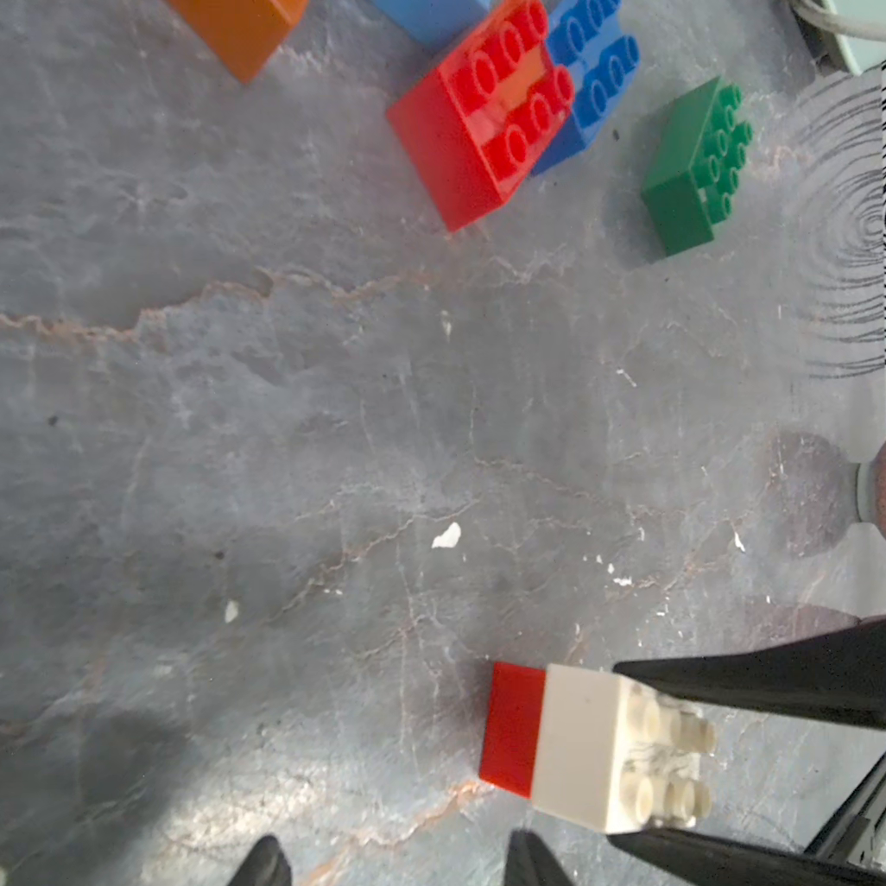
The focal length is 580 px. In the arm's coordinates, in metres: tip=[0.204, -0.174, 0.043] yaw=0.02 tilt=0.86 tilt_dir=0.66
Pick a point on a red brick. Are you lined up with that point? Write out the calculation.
Red brick: pixel (510, 737)
Spot straight below the gripper: (277, 782)
Gap right in the picture ≈ 0.067 m
Gap up in the picture ≈ -0.003 m
Picture right, in the arm's axes = (cos(yaw), sin(yaw)) = (cos(0.02), sin(0.02)) = (1.000, 0.020)
Picture up, in the arm's axes = (-sin(yaw), cos(yaw)) = (-0.020, 1.000)
Move = gap right × picture right + gap up × picture up = 0.067 × (1.000, 0.020) + (-0.003) × (-0.020, 1.000) = (0.067, -0.002) m
New position = tip + move = (0.204, -0.174) + (0.067, -0.002) = (0.271, -0.176) m
Length of the move = √(0.067² + (-0.002)²) = 0.067 m
Lined up (within 0.02 m)? 0.067 ≥ 0.02, so no
